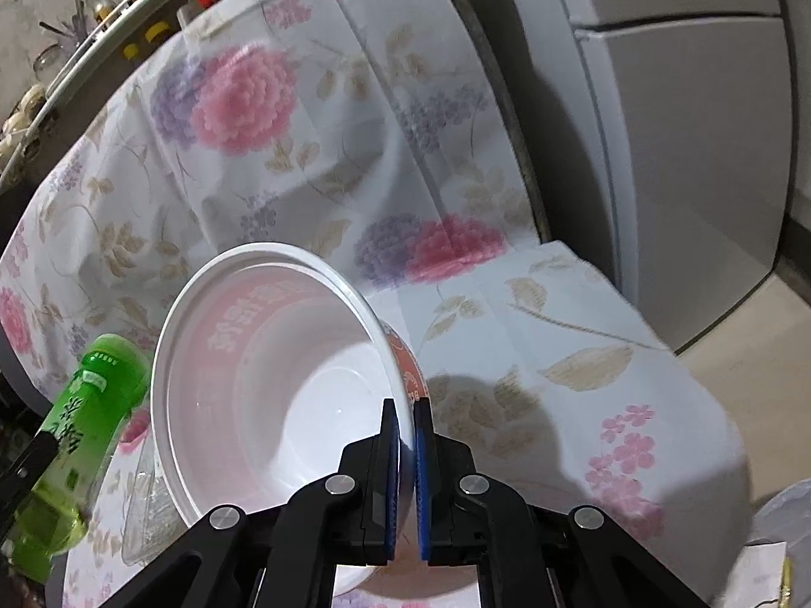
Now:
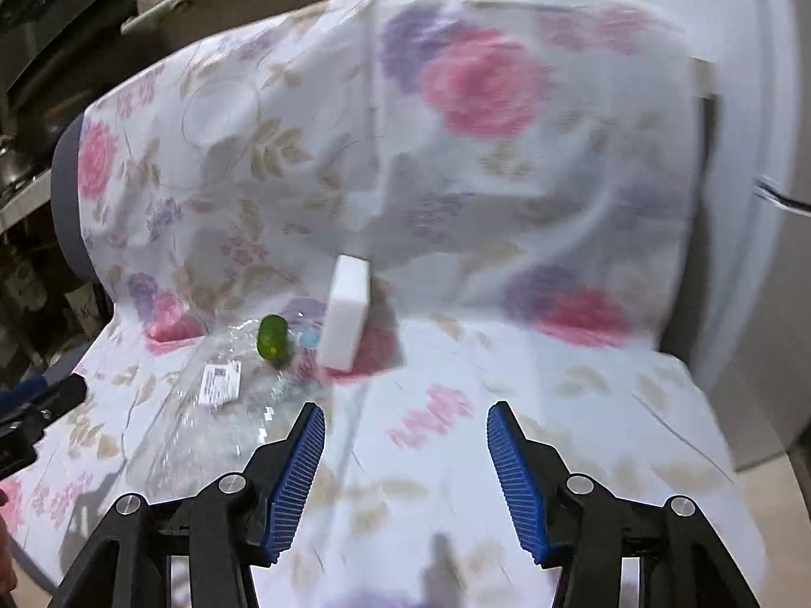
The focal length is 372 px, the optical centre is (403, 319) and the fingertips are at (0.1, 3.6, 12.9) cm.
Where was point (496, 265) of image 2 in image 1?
[337, 245]
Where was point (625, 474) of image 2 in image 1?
[511, 393]
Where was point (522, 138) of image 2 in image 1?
[293, 125]
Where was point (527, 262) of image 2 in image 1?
[360, 228]
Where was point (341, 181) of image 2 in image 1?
[177, 245]
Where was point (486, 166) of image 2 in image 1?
[274, 168]
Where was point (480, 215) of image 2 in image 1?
[294, 211]
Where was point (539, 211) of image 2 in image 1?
[342, 179]
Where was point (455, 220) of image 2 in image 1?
[277, 227]
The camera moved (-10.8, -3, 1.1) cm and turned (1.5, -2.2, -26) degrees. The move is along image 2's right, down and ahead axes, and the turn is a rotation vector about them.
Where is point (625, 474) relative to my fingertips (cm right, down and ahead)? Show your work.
Match in image 1: (511, 393)
Lens distortion: too large to triangulate
Depth: about 21.1 cm
Right of the camera: about 15.6 cm
Down from the camera: about 10.9 cm
From the fingertips = (right, down, depth) - fingertips = (15.6, 10.9, 21.1) - (0.1, 3.6, 12.9) = (15.5, 7.3, 8.2) cm
Is that point where the fingertips would close? no
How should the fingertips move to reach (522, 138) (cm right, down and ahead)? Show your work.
Match in image 1: (293, 125)
Lens distortion: too large to triangulate
Depth: about 28.5 cm
Right of the camera: about 10.4 cm
Down from the camera: about -15.8 cm
From the fingertips = (right, down, depth) - fingertips = (10.4, -15.8, 28.5) - (0.1, 3.6, 12.9) = (10.3, -19.4, 15.6) cm
Is that point where the fingertips would close? no
